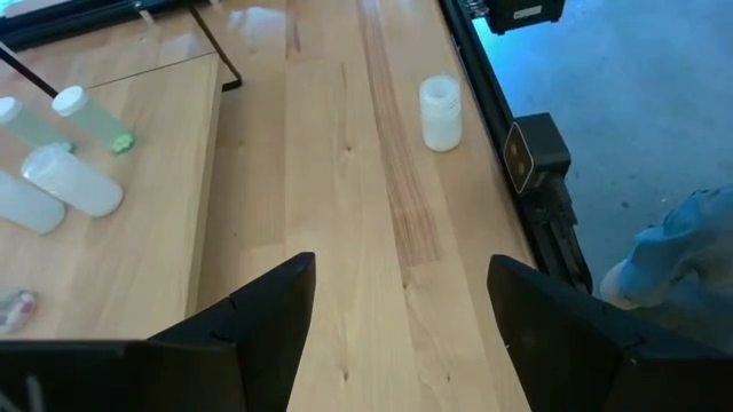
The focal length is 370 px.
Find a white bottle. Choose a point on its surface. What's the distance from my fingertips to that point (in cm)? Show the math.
Where the fingertips would meet: at (404, 274), depth ≈ 11.0 cm
White bottle: at (441, 120), depth ≈ 29.8 cm
Ahead = object depth − fingertip depth = 29.8 − 11.0 = 18.8 cm
Right of the fingertips ≈ 4.7 cm
Down from the fingertips ≈ -9.1 cm
Straight-line distance = √(ahead² + right² + down²) = √(18.8² + 4.7² + (-9.1)²) = 21.4 cm
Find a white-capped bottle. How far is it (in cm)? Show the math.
Location: (77, 108)
Edge pixels: (86, 132), (103, 109)
Span in the image = √((103 − 86)² + (132 − 109)²) = 29 px
Actual span ≈ 2.6 cm
Depth = focal length × actual span / span in the image = 370 × 2.6 / 29 = 33.2 cm
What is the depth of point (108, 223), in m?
0.310
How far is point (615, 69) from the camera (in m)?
1.357
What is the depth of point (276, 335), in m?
0.074
